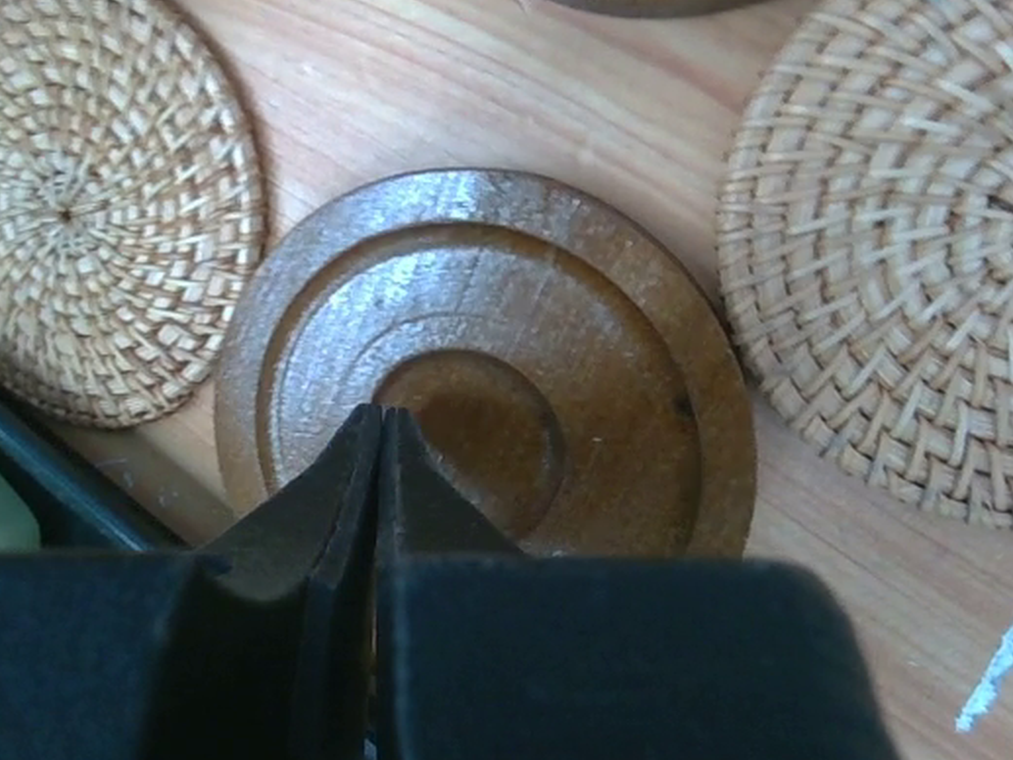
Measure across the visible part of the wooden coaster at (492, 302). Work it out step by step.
Real size ≈ 10.1 cm
Opposite edges: (233, 321), (745, 393)
Size in pixels = √((745 - 233)² + (393 - 321)²) = 517 px
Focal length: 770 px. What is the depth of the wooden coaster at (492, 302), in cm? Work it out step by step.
Depth = focal length × real size / size in pixels = 770 × 10.1 / 517 = 15.0 cm
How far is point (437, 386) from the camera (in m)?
0.149
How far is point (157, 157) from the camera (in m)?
0.172
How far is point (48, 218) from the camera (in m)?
0.187
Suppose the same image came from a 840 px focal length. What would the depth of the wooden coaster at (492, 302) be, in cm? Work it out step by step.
Depth = focal length × real size / size in pixels = 840 × 10.1 / 517 = 16.4 cm
